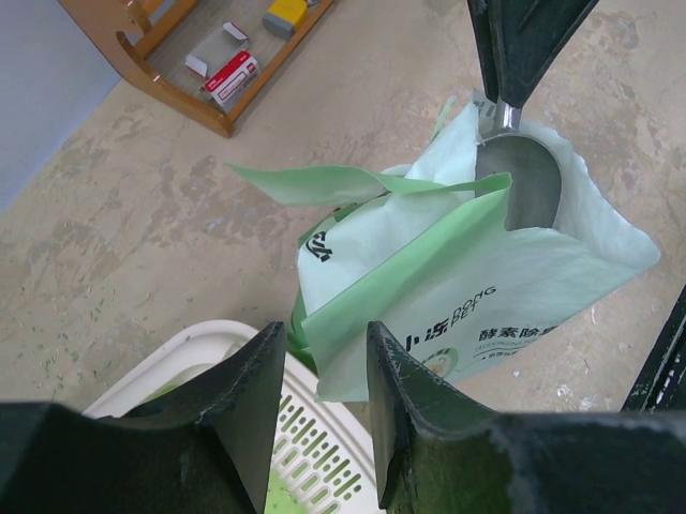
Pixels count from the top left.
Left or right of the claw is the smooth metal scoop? Right
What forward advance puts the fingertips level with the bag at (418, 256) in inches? About 1.1 in
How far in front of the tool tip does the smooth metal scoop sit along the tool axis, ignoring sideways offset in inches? About 4.9 in
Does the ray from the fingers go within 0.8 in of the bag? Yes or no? No
